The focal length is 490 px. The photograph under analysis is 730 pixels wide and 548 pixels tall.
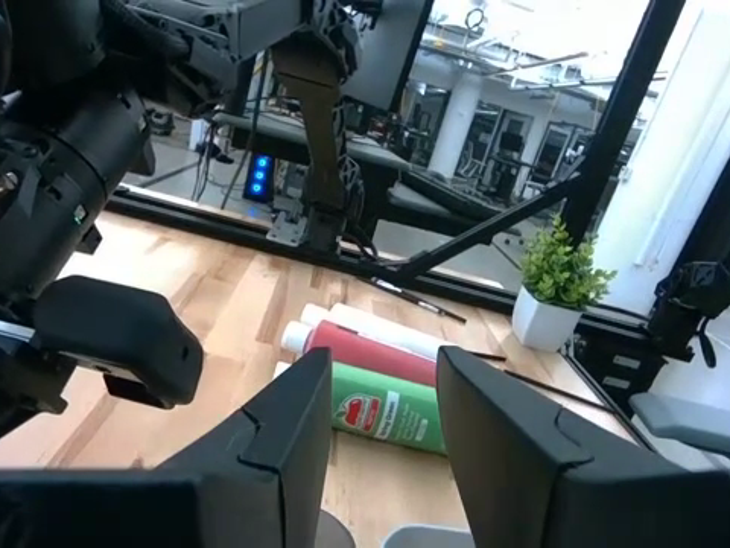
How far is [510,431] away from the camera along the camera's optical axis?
0.238 ft

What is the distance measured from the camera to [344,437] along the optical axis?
15.12 inches

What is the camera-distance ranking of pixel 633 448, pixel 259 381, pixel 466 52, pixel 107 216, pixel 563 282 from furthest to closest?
1. pixel 466 52
2. pixel 107 216
3. pixel 563 282
4. pixel 259 381
5. pixel 633 448

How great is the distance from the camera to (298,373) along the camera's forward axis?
0.09 m

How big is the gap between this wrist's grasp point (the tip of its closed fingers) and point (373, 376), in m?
0.28

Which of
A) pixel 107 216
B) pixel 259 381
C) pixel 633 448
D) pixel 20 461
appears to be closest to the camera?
pixel 633 448

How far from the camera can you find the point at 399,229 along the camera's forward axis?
121.2 cm

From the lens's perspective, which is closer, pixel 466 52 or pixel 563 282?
pixel 563 282

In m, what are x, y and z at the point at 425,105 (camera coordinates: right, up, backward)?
(0.541, 1.526, -4.511)

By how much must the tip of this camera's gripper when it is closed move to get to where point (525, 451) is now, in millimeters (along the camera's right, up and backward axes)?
(17, -4, 41)

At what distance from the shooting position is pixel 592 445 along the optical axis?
6.5 cm

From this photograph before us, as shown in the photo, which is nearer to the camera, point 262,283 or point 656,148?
point 262,283

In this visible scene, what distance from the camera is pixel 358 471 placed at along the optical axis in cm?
35.3

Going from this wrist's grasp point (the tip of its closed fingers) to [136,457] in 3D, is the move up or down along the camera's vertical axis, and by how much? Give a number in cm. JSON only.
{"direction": "down", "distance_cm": 9.6}

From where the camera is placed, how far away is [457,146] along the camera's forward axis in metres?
4.59

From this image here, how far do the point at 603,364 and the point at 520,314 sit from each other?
0.22 meters

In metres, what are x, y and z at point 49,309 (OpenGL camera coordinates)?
(-0.098, -0.011, -0.148)

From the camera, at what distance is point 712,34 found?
3.24 metres

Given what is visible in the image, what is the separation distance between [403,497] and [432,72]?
4.55 meters

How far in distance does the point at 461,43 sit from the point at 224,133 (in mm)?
3786

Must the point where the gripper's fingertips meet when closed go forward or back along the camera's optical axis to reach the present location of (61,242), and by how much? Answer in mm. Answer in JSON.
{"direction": "forward", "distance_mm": 78}

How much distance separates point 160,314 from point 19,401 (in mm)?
67

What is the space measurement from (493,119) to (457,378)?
15.618ft

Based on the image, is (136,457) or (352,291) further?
(352,291)

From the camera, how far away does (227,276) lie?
2.027ft

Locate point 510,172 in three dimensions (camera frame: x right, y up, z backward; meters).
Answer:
(1.333, 0.932, -4.606)

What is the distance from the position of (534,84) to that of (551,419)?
4837 mm
